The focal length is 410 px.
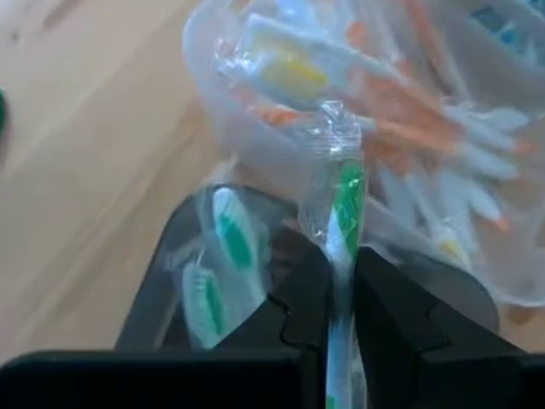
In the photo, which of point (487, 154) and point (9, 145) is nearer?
point (9, 145)

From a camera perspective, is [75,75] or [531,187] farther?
[531,187]

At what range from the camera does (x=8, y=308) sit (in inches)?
8.46

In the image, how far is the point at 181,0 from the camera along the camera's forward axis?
263 millimetres

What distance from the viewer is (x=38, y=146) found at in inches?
9.18

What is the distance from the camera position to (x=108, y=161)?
236 millimetres

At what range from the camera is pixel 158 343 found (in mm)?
212

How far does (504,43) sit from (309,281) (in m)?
0.278

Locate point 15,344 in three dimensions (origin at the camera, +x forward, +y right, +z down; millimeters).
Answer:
(212, -127, 70)

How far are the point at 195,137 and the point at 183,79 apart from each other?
38mm

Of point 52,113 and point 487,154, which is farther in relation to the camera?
point 487,154

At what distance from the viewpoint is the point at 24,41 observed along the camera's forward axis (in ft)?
0.801

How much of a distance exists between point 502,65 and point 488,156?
0.219 ft

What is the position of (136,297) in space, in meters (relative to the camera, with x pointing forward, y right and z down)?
(0.221, -0.071, 0.049)

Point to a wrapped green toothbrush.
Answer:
(338, 227)

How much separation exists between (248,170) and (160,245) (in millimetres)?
64

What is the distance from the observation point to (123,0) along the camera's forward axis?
258 mm

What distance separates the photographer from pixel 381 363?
0.227ft
